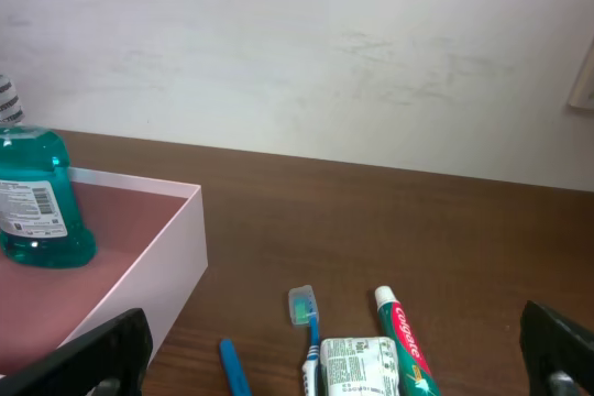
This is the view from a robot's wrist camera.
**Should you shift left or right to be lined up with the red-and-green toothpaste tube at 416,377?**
right

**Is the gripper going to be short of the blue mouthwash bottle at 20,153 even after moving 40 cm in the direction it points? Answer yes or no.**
No

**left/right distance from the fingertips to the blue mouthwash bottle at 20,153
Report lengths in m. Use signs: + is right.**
-0.236

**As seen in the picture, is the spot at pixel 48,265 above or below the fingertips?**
Above

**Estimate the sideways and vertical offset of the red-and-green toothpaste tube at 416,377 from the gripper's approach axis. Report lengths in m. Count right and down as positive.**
0.067, 0.151

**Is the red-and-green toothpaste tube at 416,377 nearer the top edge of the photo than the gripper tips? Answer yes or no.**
No

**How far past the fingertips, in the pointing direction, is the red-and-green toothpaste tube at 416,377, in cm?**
10.5

